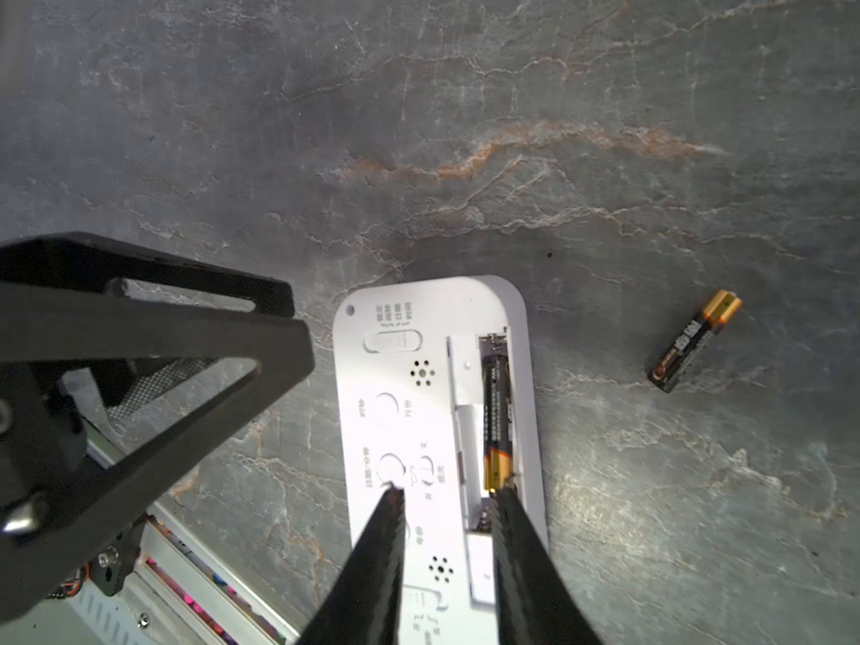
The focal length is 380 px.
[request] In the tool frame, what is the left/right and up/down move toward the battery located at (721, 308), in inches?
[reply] Shift 4.1 in right and 0.8 in up.
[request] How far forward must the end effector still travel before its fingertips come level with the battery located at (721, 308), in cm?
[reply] That'd be 6.5 cm.
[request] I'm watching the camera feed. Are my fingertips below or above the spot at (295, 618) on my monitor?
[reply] In the picture, the fingertips are above the spot at (295, 618).
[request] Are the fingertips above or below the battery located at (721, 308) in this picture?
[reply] In the picture, the fingertips are below the battery located at (721, 308).
